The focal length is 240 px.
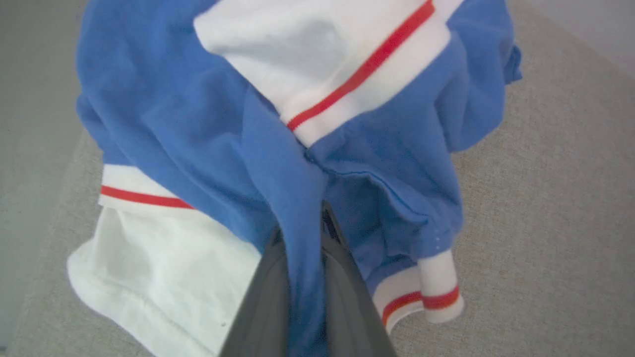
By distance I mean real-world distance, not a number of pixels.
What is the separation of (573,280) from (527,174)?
0.278 ft

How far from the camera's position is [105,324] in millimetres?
138

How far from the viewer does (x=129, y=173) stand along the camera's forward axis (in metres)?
0.135

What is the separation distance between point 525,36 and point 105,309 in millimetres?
358

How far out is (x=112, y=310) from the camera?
13.7cm

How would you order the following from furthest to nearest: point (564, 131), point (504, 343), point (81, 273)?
point (564, 131)
point (504, 343)
point (81, 273)

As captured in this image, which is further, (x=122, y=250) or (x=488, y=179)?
(x=488, y=179)

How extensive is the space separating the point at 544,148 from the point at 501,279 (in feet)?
0.355

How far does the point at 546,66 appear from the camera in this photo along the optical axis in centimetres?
20.2

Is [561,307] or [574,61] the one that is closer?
[561,307]

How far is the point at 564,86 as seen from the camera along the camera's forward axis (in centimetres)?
20.4

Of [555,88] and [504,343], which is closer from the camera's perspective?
[504,343]

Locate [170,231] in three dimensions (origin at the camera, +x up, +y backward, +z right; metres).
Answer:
(-0.034, -0.143, -0.084)

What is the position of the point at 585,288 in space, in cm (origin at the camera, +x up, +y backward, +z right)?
(-8.7, -17.0, 20.2)

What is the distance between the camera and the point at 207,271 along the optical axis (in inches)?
5.62

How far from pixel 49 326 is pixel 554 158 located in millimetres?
364

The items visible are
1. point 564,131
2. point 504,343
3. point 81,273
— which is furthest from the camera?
point 564,131

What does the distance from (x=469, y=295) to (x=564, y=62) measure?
22.2cm

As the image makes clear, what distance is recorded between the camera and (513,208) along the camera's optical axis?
0.560 ft

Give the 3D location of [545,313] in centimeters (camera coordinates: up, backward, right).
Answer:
(-9.8, -16.2, 16.1)

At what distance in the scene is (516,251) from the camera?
16.6cm

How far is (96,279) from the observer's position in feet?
0.445
